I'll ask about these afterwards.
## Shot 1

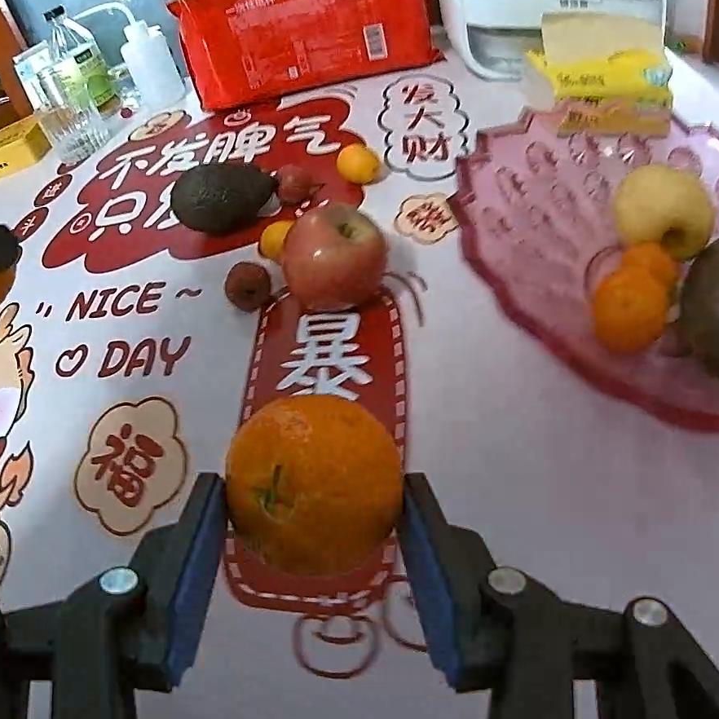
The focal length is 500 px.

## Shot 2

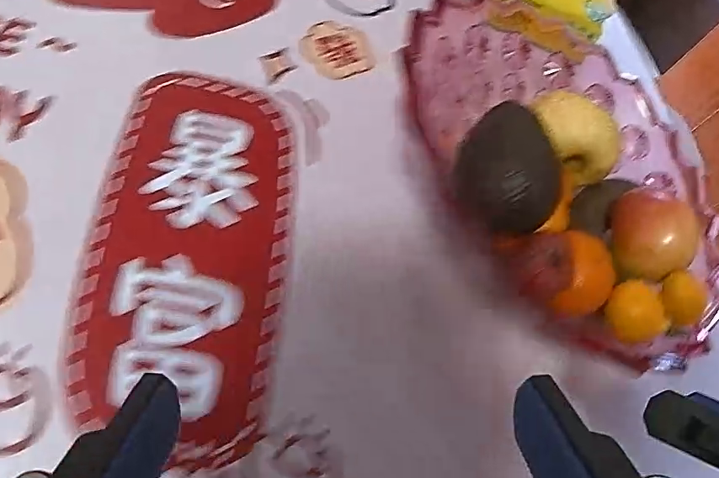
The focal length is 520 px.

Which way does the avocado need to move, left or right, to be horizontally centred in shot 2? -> left
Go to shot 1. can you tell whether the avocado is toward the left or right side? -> left
